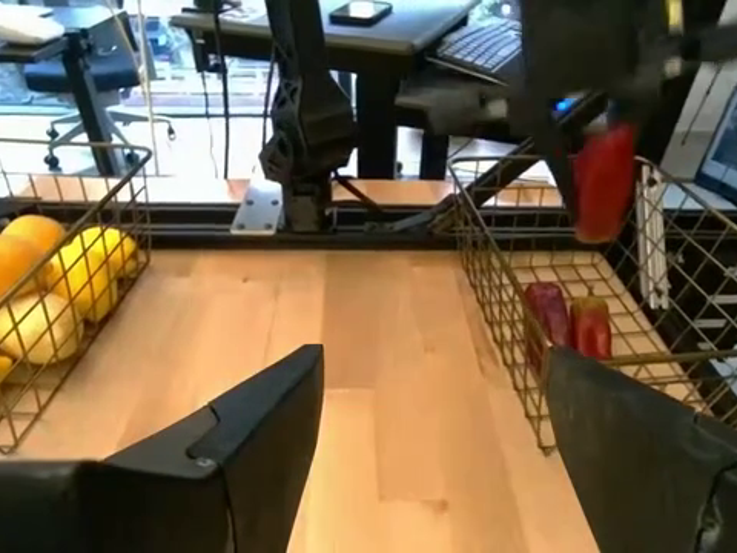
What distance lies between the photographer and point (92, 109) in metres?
1.931

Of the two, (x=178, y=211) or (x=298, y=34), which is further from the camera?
(x=178, y=211)

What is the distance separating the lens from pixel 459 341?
1.500 ft

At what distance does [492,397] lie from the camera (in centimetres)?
40.6

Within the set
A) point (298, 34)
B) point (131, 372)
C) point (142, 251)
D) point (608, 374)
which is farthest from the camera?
point (142, 251)

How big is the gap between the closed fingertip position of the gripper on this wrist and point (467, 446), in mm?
287

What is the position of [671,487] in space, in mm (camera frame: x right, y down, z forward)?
(42, 29, 65)

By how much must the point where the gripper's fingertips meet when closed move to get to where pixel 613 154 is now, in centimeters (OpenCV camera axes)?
(13.2, -9.4, 18.4)

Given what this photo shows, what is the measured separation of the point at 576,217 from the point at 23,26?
1.879 m

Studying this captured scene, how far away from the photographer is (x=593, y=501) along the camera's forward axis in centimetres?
8.7

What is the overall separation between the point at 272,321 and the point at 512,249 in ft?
0.941

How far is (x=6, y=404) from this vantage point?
15.33 inches

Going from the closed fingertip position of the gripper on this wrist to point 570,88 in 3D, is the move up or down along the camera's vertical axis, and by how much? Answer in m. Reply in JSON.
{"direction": "up", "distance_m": 0.123}

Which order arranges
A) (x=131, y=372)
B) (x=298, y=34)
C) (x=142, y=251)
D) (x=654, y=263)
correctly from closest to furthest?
(x=131, y=372)
(x=298, y=34)
(x=654, y=263)
(x=142, y=251)

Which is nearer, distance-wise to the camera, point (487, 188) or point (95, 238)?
point (95, 238)

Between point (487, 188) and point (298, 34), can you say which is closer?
point (298, 34)

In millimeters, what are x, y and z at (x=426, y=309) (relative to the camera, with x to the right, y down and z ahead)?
(58, 33, 492)

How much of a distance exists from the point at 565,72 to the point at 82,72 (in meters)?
2.026

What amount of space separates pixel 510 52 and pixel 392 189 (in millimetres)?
454

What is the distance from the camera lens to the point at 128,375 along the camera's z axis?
0.415 metres

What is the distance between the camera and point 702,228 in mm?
584

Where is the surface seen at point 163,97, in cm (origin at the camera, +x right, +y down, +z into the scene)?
(-115.3, -100.9, 285.6)

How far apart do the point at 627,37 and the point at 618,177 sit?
0.086m

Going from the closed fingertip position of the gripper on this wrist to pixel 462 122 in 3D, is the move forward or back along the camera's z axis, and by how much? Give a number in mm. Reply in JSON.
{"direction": "forward", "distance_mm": 196}

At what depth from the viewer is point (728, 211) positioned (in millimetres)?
621

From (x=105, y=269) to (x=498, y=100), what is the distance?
373 mm

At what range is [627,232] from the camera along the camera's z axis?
0.549 metres
